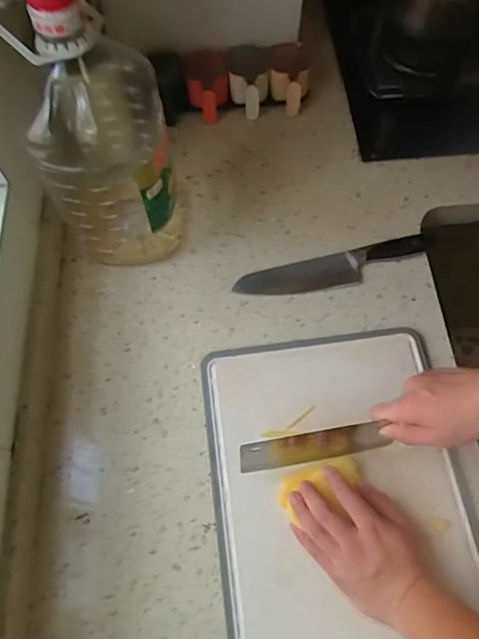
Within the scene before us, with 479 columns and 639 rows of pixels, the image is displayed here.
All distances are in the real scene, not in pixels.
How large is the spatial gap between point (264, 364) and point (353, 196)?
30.8 cm

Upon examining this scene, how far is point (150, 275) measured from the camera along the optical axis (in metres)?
0.702

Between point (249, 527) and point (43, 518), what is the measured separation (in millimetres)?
234

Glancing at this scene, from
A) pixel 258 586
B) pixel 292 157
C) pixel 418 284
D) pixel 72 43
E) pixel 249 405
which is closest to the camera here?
pixel 72 43

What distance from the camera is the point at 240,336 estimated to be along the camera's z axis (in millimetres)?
661

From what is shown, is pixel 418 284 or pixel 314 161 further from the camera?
pixel 314 161

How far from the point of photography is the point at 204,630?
0.528 metres

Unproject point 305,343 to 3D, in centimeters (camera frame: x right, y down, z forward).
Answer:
(8.8, 3.2, 65.0)

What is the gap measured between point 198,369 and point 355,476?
0.232m

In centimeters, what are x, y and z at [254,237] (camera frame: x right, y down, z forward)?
(2.1, -12.1, 72.4)

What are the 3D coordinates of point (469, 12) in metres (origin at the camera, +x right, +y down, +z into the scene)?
(0.344, -0.458, 0.727)

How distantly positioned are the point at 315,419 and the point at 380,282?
0.730ft

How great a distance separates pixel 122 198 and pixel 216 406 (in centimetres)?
27.0

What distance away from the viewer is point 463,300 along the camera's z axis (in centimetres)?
130.7

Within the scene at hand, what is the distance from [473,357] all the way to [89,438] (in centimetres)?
121.5

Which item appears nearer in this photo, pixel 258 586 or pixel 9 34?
pixel 9 34

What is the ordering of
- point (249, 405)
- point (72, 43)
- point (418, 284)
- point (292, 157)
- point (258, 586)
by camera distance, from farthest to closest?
point (292, 157)
point (418, 284)
point (249, 405)
point (258, 586)
point (72, 43)

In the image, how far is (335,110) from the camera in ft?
2.735

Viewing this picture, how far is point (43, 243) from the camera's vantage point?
676mm

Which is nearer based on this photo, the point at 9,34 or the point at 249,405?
the point at 9,34

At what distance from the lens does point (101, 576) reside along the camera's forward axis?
1.797 ft

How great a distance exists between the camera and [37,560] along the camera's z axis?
552 millimetres

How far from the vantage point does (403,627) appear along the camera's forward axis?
18.33 inches
